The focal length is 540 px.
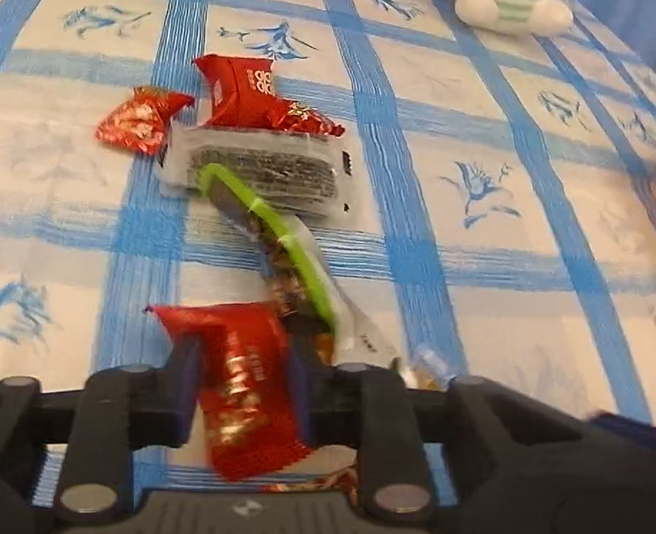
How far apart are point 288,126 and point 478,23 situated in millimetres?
275

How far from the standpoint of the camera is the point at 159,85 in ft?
0.90

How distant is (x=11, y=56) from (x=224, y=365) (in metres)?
0.24

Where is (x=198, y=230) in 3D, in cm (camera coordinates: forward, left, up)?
(22.7, 5.6, 1.6)

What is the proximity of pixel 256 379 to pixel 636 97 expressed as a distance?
54.0 cm

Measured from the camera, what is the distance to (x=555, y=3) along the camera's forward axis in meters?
0.42

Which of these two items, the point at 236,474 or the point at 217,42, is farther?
the point at 217,42

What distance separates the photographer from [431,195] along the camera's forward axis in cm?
28.8

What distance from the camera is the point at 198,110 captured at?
0.882 ft

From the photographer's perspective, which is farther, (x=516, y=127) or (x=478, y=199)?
(x=516, y=127)

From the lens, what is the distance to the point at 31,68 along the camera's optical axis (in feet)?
0.83

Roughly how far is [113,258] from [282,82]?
0.16 metres

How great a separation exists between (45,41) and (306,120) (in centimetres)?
16.9

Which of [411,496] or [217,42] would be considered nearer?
[411,496]

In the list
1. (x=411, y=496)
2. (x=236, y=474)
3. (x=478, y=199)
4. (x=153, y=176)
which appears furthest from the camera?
(x=478, y=199)

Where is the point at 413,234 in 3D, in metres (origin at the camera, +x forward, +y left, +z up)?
(0.266, -0.043, 0.016)

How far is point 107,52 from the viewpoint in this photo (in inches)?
10.96

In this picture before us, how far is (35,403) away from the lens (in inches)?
3.31

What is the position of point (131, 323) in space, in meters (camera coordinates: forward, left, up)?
(0.192, 0.073, -0.022)

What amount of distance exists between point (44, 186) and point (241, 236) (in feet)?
0.30

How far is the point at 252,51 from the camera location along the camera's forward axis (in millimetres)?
317

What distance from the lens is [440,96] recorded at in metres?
0.35

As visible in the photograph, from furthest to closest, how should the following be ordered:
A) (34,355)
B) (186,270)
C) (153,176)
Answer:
(153,176), (186,270), (34,355)
